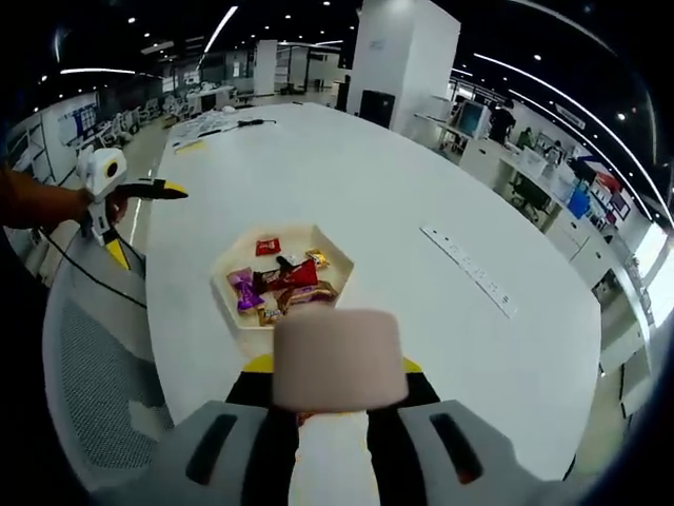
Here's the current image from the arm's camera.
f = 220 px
**Question:** Of the point at (317,147) and the point at (427,249), is the latter farther from the camera?
A: No
B: Yes
**Answer:** A

**Question:** Is the point at (483,173) more in the foreground than the point at (372,270)?
A: Yes
B: No
**Answer:** B

**Question:** Does the point at (493,198) lie beyond 20 inches of the camera?
A: No
B: Yes
**Answer:** B

**Question:** Give me the direct distance from the point at (493,198) to the point at (372,270).
A: 28 inches
B: 19 inches
C: 9 inches
D: 13 inches
**Answer:** A

**Question:** Between the point at (511,217) and the point at (427,249), what's the distance?
A: 21 inches
B: 35 inches
**Answer:** A

**Question:** How far from the camera would you say the point at (493,372) is?
A: 20 inches
B: 28 inches
C: 14 inches
D: 10 inches
**Answer:** D

**Question:** I'd like the distance from the camera to the point at (511,217).
A: 25 inches
B: 15 inches
**Answer:** A

